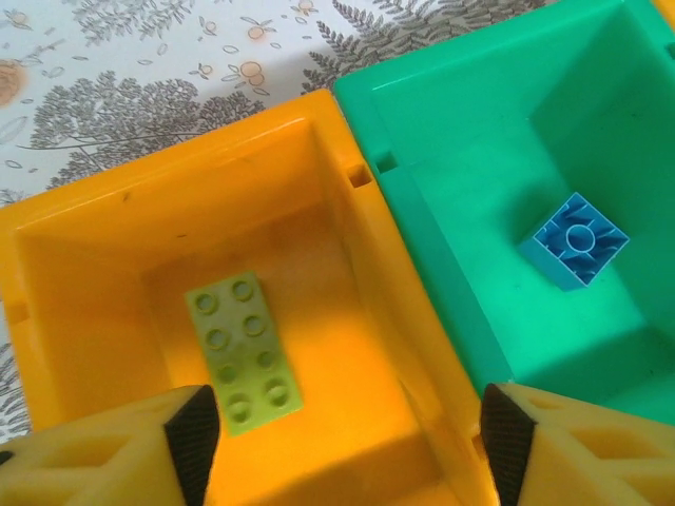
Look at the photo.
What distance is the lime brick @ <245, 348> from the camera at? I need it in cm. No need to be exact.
Approximately 17 centimetres.

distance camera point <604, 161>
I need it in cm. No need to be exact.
The depth is 18 centimetres.

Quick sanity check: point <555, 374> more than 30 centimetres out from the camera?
no

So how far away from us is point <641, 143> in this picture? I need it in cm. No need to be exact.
It's roughly 16 centimetres from the lens.

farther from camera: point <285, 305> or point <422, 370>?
Point <285, 305> is the farther one.

